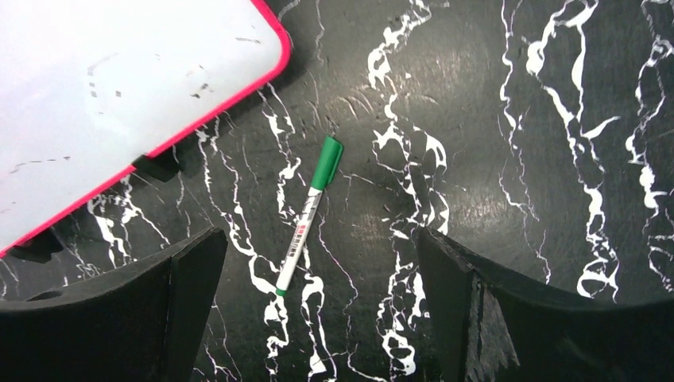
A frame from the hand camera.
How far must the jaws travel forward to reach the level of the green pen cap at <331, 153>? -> 4.3 inches
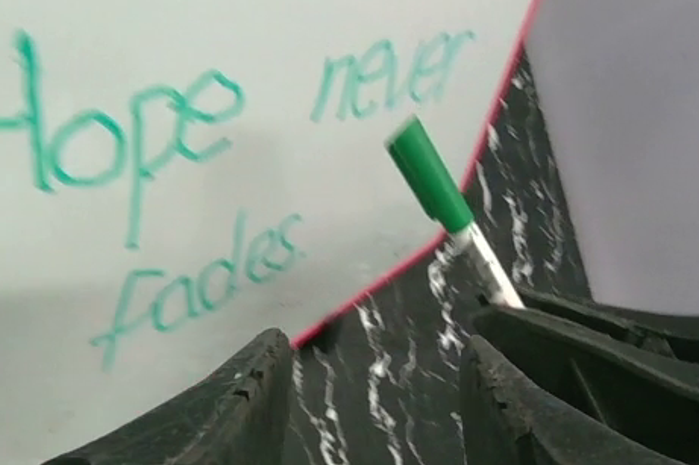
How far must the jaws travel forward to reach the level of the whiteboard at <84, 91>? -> 3.1 inches
